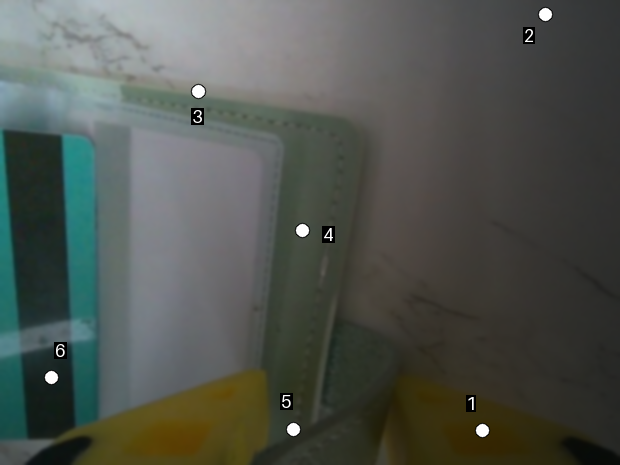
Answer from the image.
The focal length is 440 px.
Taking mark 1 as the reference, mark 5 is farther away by 0.028 metres.
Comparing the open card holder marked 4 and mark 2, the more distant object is the open card holder marked 4.
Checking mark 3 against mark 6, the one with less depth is mark 3.
